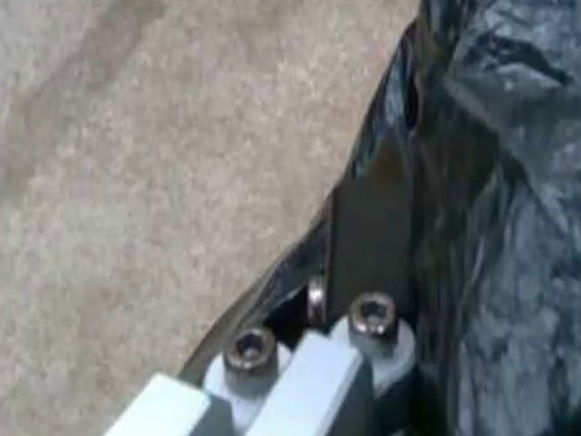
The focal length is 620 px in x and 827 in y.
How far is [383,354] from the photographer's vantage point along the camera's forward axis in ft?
0.319

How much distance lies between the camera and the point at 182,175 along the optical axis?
1.623 ft

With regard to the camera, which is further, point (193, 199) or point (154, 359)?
point (193, 199)

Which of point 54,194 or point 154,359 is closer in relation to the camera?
point 154,359

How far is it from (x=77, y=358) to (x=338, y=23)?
0.312 metres

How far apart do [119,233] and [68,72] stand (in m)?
0.143

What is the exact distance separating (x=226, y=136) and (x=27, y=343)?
18.2cm

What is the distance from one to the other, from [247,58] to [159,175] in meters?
0.119

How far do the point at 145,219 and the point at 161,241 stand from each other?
0.021m

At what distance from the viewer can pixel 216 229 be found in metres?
0.470

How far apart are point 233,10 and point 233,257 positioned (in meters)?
0.209

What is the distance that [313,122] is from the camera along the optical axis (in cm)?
51.7

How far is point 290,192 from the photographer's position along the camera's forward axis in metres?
0.484

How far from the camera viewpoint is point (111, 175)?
1.629 feet

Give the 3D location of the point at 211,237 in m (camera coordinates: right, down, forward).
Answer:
(-0.057, 0.010, 0.468)

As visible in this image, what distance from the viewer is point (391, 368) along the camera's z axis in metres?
0.095

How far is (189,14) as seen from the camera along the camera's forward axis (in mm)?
581

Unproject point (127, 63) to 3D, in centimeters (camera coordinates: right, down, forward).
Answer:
(-14.0, -10.2, 55.2)

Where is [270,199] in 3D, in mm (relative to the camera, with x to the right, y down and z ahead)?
(-14, -11, 482)

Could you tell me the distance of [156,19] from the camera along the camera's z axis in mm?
578
